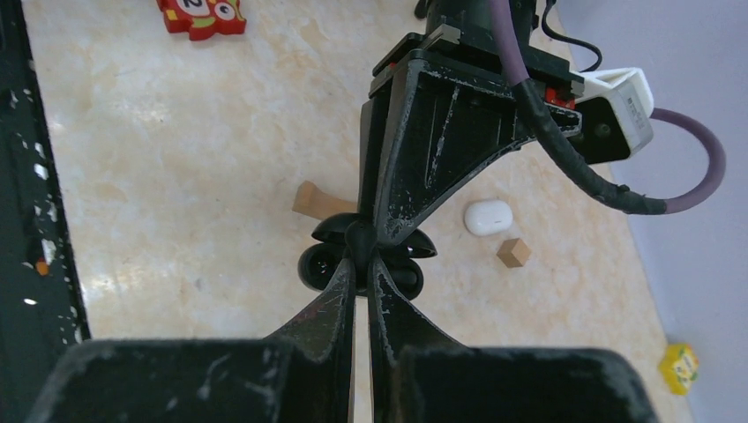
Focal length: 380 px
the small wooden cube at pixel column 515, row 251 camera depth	45.3 cm
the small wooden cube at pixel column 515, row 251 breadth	3.4 cm
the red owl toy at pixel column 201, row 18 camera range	34.5 cm
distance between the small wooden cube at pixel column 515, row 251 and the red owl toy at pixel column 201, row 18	41.0 cm
